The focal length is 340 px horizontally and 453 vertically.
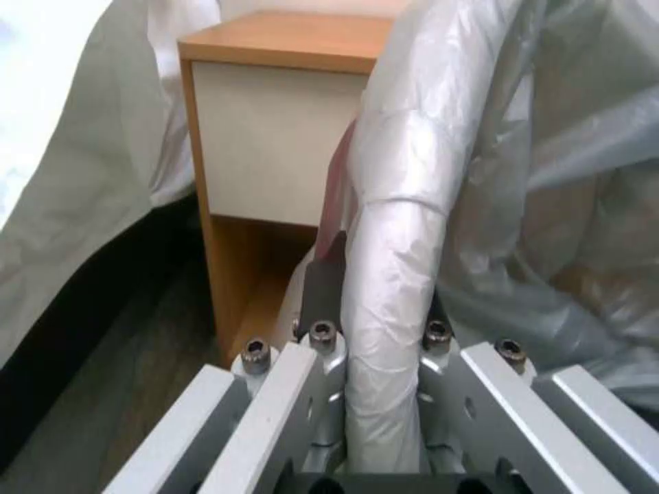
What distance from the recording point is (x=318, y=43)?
0.38m

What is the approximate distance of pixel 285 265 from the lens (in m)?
0.72

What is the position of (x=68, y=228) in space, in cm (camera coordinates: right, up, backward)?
(-19.7, 1.0, -25.0)

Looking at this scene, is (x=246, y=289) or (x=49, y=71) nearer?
(x=49, y=71)

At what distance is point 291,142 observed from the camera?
388 millimetres

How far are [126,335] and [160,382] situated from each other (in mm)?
108

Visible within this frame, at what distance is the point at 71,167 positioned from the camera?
22.3cm

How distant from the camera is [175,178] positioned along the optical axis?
474mm

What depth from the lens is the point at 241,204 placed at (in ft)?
1.42

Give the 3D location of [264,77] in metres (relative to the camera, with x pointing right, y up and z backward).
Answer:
(-0.070, 0.135, -0.358)

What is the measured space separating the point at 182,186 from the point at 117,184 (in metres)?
0.22

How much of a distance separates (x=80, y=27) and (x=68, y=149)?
0.11 meters

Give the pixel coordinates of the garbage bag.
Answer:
(398, 227)

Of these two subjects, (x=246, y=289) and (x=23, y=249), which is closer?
(x=23, y=249)

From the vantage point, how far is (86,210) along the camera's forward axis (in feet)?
0.84

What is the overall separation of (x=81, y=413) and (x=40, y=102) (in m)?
0.51

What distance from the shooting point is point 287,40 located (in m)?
0.39
